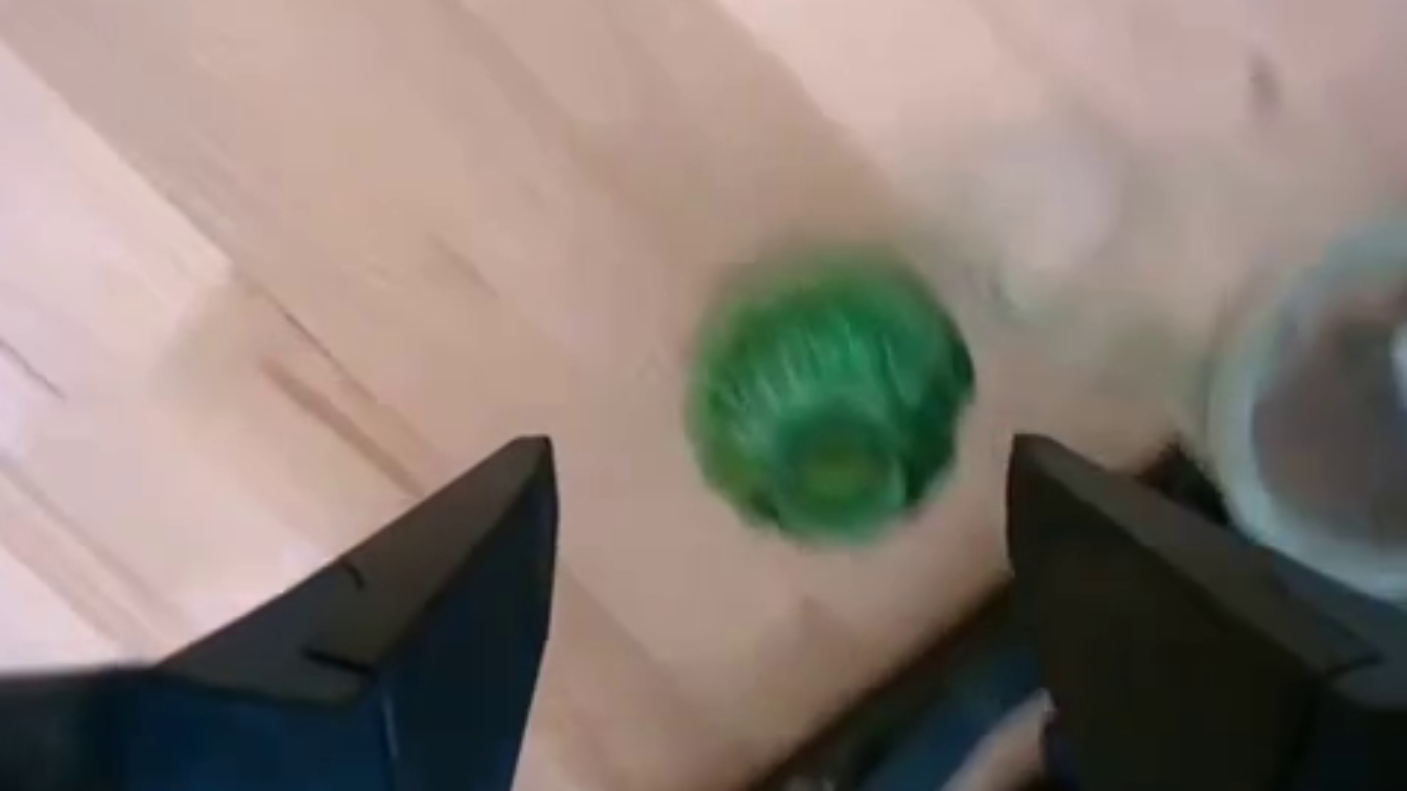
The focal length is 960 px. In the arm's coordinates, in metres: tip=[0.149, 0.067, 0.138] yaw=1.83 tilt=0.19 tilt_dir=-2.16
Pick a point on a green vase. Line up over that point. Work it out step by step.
Green vase: pixel (836, 379)
Where the gripper would land: (813, 313)
Offset right in the picture ≈ 0.005 m
Offset up in the picture ≈ -0.012 m
Picture right, in the arm's axes = (cos(yaw), sin(yaw)) = (cos(1.83), sin(1.83)) = (-0.256, 0.967)
Picture up, in the arm's axes = (-sin(yaw), cos(yaw)) = (-0.967, -0.256)
Move = offset right × picture right + offset up × picture up = 0.005 × (-0.256, 0.967) + (-0.012) × (-0.967, -0.256) = (0.010, 0.008) m
New position = tip + move = (0.149, 0.067) + (0.010, 0.008) = (0.159, 0.075) m
Length of the move = √(0.010² + 0.008²) = 0.013 m
Lined up before the move (within 0.02 m)? 0.013 < 0.02, so yes
